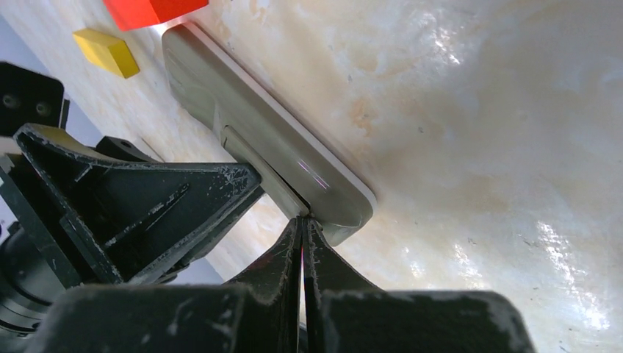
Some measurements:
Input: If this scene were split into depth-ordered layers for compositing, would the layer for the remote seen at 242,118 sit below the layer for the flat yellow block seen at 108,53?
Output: no
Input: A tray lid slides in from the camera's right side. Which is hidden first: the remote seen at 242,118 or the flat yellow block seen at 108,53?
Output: the remote
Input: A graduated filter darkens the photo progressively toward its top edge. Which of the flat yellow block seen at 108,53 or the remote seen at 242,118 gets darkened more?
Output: the flat yellow block
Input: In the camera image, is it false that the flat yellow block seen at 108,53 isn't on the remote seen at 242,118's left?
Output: yes
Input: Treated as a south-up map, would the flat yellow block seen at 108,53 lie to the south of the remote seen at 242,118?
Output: yes
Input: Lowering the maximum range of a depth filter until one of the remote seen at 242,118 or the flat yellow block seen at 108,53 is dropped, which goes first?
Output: the flat yellow block
